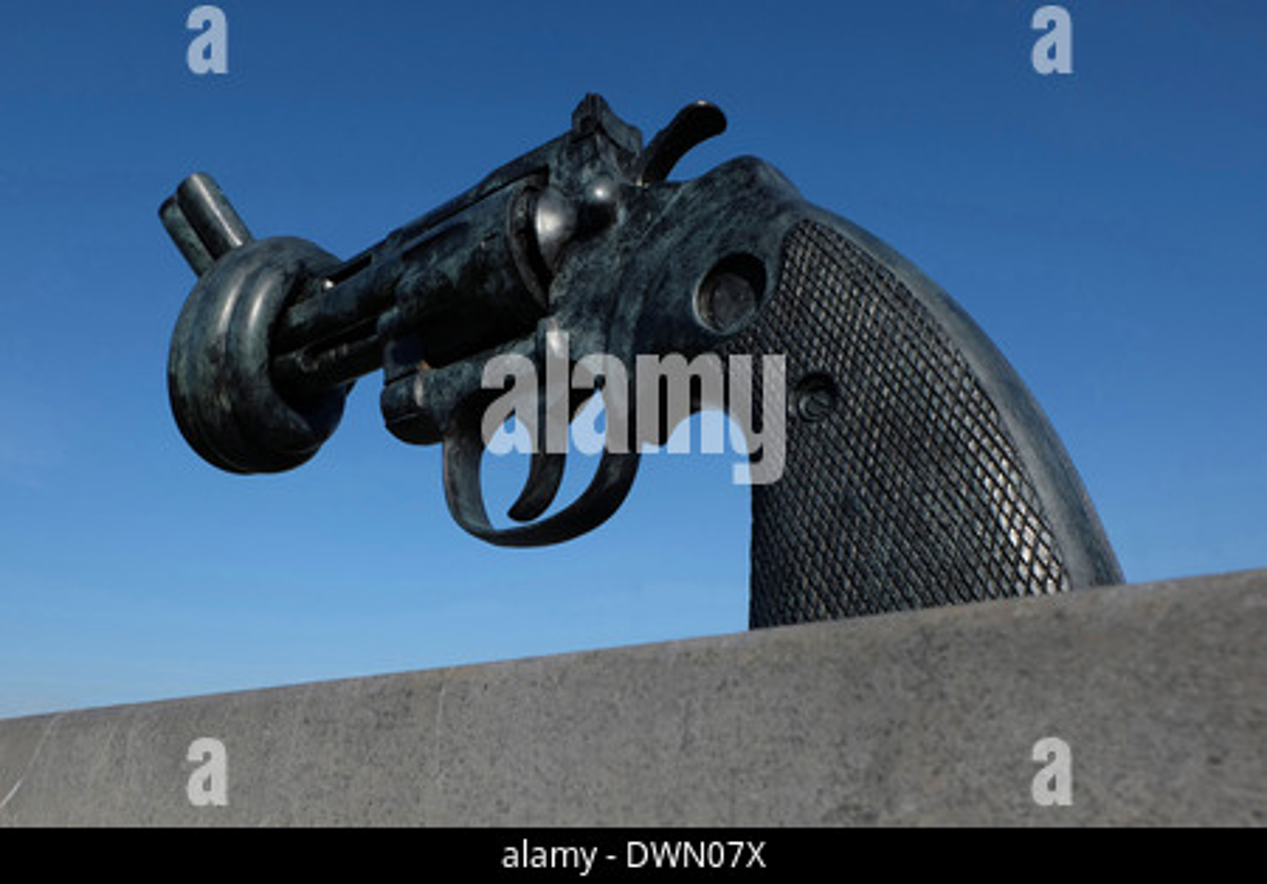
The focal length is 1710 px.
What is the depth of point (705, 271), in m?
3.261
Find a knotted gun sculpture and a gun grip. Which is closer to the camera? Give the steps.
Knotted gun sculpture: pixel (626, 291), depth ≈ 343.4 cm
Gun grip: pixel (905, 449), depth ≈ 288.7 cm
Depths: 288.7 < 343.4
Closer: gun grip
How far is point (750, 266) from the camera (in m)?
3.234
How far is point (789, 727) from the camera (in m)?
2.333
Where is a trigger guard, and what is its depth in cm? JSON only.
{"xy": [539, 530], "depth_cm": 360.5}
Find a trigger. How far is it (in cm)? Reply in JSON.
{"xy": [547, 465], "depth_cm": 367.0}
